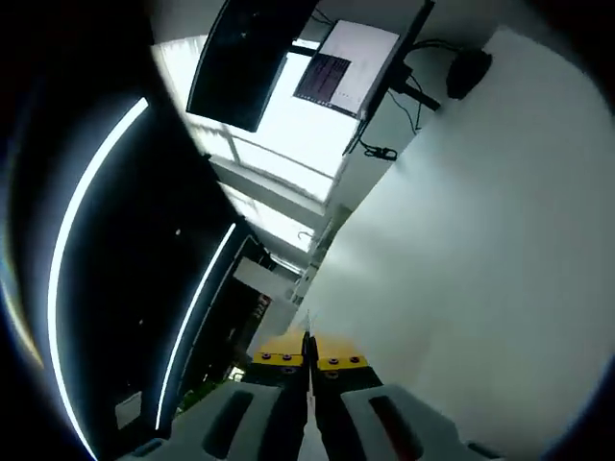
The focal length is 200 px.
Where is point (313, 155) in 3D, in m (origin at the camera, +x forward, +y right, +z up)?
(1.495, -0.045, 0.640)

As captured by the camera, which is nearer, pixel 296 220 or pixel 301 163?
pixel 301 163

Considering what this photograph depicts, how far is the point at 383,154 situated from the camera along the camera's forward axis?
0.538 m

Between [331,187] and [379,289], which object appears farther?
[331,187]

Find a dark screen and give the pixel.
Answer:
(245,58)

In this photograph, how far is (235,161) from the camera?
2.065 meters

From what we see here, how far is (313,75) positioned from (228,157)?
6.245 feet

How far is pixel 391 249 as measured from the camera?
0.821ft

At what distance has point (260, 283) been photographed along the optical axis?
4962 millimetres

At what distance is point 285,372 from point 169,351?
468.9cm

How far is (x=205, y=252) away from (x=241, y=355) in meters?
2.837

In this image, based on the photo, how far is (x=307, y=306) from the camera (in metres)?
0.707

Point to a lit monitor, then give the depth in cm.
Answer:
(346, 67), 45.0 cm

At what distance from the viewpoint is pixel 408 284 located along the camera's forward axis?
0.167m

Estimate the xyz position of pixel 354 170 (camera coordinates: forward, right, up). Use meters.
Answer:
(1.449, 0.257, 0.499)

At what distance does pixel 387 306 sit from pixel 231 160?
7.825ft

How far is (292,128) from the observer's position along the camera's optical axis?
1.304 m

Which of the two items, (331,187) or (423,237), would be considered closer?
(423,237)

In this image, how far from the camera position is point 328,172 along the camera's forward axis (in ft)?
5.287
